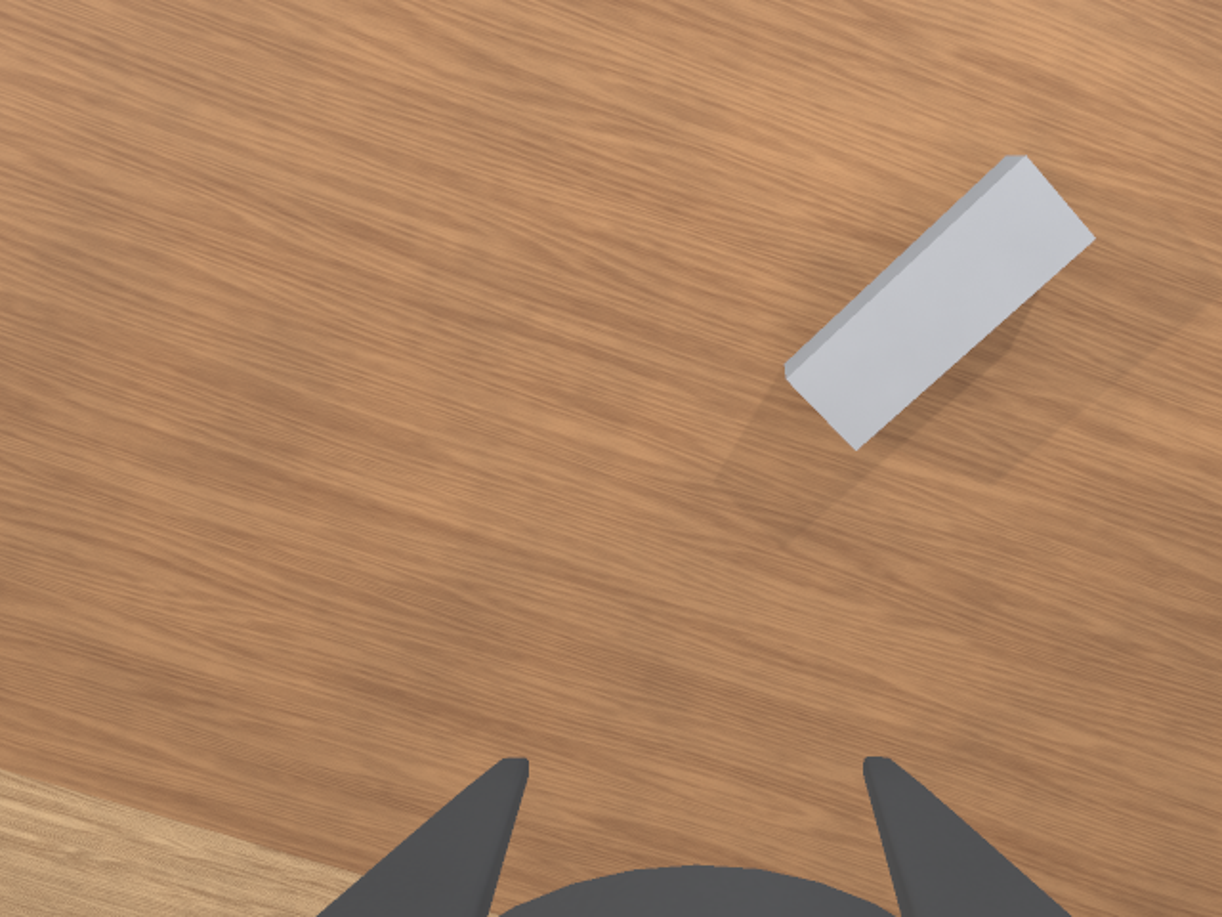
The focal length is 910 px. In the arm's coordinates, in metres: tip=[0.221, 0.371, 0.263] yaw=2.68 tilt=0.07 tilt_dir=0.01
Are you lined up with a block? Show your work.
Block: pixel (938, 300)
Spot straight below the gripper: (734, 412)
Offset right in the picture ≈ 0.081 m
Offset up in the picture ≈ 0.056 m
Picture right, in the arm's axes = (cos(yaw), sin(yaw)) = (cos(2.68), sin(2.68)) = (-0.895, 0.445)
Picture up, in the arm's axes = (-sin(yaw), cos(yaw)) = (-0.445, -0.895)
Move = offset right × picture right + offset up × picture up = 0.081 × (-0.895, 0.445) + 0.056 × (-0.445, -0.895) = (-0.097, -0.014) m
New position = tip + move = (0.221, 0.371) + (-0.097, -0.014) = (0.124, 0.357) m
Length of the move = √((-0.097)² + (-0.014)²) = 0.098 m
Lined up (within 0.02 m)? 0.098 ≥ 0.02, so no
